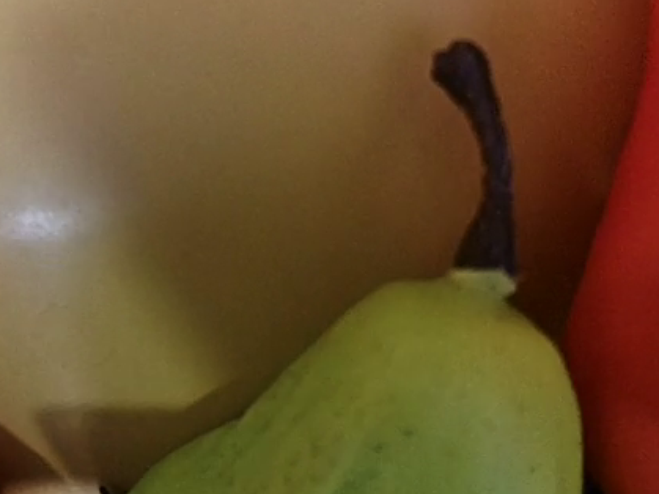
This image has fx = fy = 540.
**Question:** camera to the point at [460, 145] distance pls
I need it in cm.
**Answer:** roughly 6.5 centimeters

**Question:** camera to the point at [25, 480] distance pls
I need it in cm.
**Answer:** roughly 9.0 centimeters

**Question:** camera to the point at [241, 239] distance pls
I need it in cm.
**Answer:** roughly 6.7 centimeters

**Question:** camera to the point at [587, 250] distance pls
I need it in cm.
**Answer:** roughly 7.8 centimeters

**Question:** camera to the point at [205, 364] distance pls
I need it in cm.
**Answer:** roughly 7.7 centimeters

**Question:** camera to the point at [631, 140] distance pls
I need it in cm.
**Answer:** roughly 6.8 centimeters

